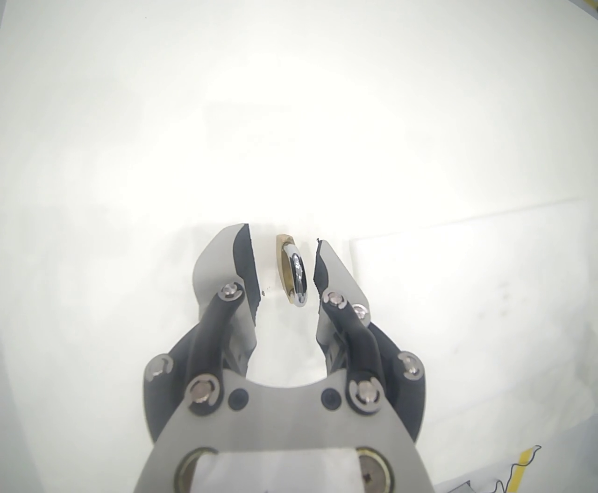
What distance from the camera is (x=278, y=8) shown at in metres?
0.161

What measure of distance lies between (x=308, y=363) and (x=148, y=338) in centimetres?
12.8

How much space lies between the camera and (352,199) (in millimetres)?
182

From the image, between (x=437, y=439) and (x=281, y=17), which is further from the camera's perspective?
(x=437, y=439)

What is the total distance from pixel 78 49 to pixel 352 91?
20.5 centimetres

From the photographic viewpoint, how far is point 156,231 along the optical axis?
160mm

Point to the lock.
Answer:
[292, 270]

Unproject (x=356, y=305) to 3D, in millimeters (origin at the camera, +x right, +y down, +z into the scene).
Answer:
(26, 23, 87)

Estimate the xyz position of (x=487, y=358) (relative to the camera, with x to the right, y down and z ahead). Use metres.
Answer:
(0.208, 0.119, 0.222)

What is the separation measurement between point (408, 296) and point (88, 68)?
1.005 ft

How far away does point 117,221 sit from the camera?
155 mm

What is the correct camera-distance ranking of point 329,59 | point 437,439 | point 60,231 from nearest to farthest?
point 60,231 < point 329,59 < point 437,439

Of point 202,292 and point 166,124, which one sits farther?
point 166,124

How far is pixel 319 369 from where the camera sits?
0.621 feet

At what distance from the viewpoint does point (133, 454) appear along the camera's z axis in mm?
170

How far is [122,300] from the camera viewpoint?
6.26 inches

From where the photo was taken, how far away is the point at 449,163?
0.637 ft

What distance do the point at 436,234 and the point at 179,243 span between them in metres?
0.215
